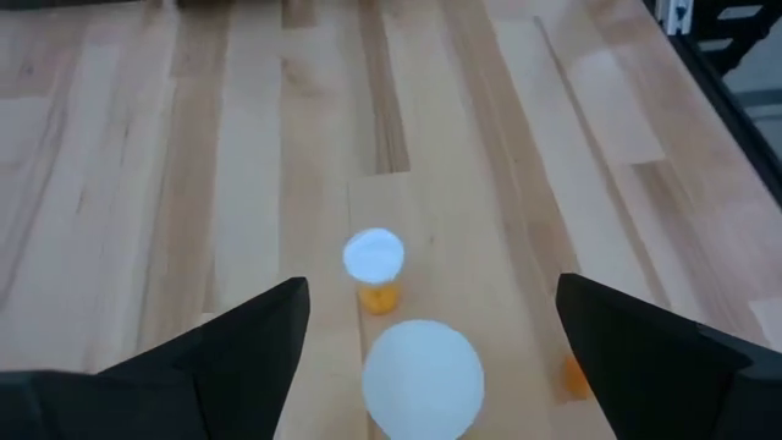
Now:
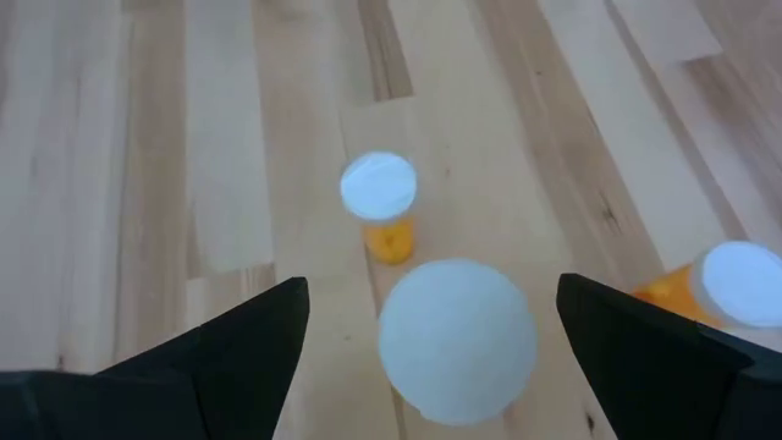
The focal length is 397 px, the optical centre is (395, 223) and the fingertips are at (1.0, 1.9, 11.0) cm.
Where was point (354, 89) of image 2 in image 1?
[360, 162]
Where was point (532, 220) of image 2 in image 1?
[499, 290]
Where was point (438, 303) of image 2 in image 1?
[410, 354]
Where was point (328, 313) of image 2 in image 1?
[321, 354]
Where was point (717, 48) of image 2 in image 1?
[662, 155]
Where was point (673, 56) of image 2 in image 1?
[627, 158]
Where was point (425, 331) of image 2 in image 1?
[398, 375]
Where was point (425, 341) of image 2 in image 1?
[398, 382]
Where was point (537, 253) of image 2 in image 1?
[501, 319]
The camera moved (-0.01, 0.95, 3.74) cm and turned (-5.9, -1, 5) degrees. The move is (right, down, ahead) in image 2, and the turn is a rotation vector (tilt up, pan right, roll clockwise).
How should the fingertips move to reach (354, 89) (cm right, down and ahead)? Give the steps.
Same point in image 1: (360, 162)
Lens distortion: small
Without the rotation = (360, 162) rotated by (5.9, 1, -5) degrees = (359, 123)
Shift in y = 123 - 89 = 34 px
Pixels from centre = 123 - 223 = -100 px
Depth = (focal length * move down - pixels from centre * move ahead) / shift = (397 * 0.95 - (-100) * 3.74) / 34 = (377.15 - (-374)) / 34 = 751.15 / 34 = 22.1 cm
Right of the camera = (x - centre x) * depth / focal length = (354 - 395) * 22.1 / 397 = -2.3 cm
Down from the camera = (y - centre y) * depth / focal length = (89 - 223) * 22.1 / 397 = -7.5 cm
Offset = (right, down, depth) - fingertips = (-2.3, -7.5, 22.1) - (1.0, 1.9, 11.0) = (-3.3, -9.4, 11.1) cm
Between the fingers? no
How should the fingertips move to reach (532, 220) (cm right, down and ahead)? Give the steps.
Same point in image 1: (499, 290)
Lens distortion: small
Without the rotation = (499, 290) rotated by (5.9, 1, -5) degrees = (509, 239)
Shift in x = 509 - 532 = -23 px
Pixels from centre = 509 - 395 = 114 px
Depth = (focal length * move right - pixels from centre * move ahead) / shift = (397 * (-0.01) - 114 * 3.74) / (-23) = (-3.97 - 426.36) / (-23) = -430.33 / (-23) = 18.7 cm
Right of the camera = (x - centre x) * depth / focal length = (532 - 395) * 18.7 / 397 = 6.5 cm
Down from the camera = (y - centre y) * depth / focal length = (220 - 223) * 18.7 / 397 = -0.1 cm
Offset = (right, down, depth) - fingertips = (6.5, -0.1, 18.7) - (1.0, 1.9, 11.0) = (5.5, -2.0, 7.7) cm
Between the fingers? no
